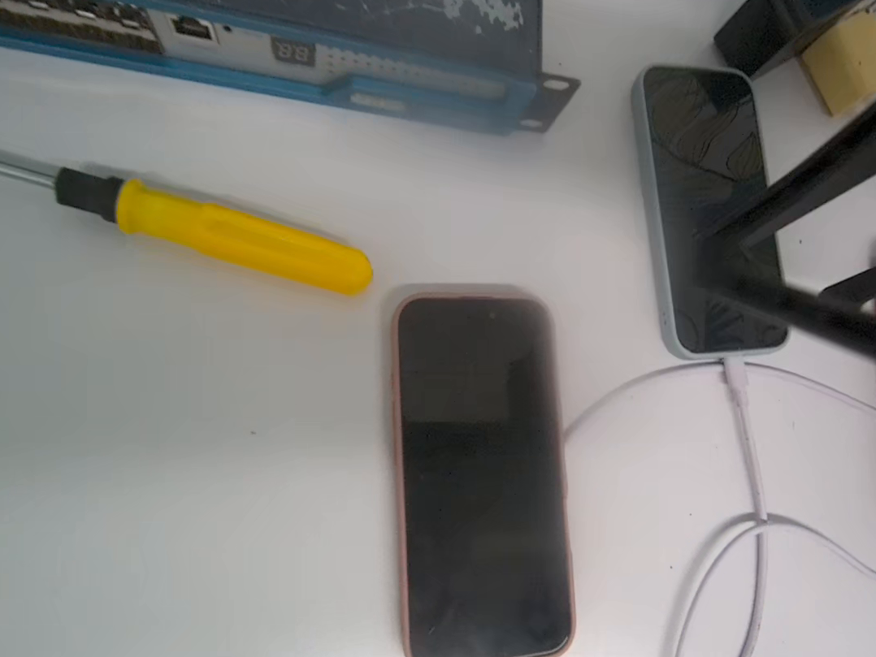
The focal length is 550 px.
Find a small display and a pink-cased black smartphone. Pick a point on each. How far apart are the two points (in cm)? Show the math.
Small display: pixel (291, 49), depth: about 21.5 cm
Pink-cased black smartphone: pixel (483, 480), depth: about 23.6 cm
Offset across the image: about 17.9 cm
Depth offset = 23.6 - 21.5 = 2.1 cm
Straight-line distance = sqrt(offset across the image^2 + depth offset^2) = sqrt(17.9^2 + 2.1^2) = 18.0 cm
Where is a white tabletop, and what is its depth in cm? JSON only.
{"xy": [59, 487], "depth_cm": 19.6}
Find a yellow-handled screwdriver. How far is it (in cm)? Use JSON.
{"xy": [228, 234], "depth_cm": 21.0}
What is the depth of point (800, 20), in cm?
27.5
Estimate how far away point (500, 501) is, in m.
0.237
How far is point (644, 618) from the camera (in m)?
0.261
